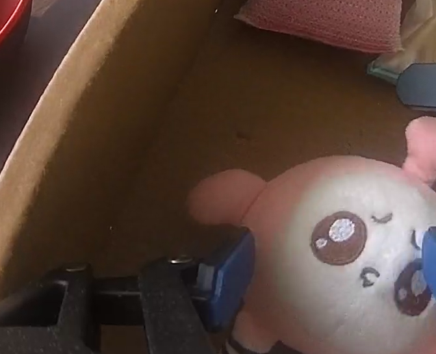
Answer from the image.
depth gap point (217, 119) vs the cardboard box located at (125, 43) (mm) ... 112
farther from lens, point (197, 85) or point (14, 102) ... point (14, 102)
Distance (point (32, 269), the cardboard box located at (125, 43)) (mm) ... 67
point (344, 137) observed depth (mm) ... 253
